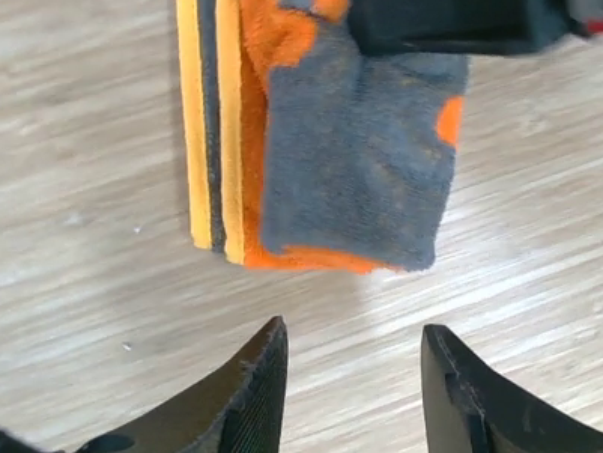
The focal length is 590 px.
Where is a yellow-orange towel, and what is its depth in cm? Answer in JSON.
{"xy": [319, 142], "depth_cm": 17.1}
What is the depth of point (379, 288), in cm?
22.6
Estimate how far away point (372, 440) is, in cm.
23.5
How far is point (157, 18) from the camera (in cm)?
19.5
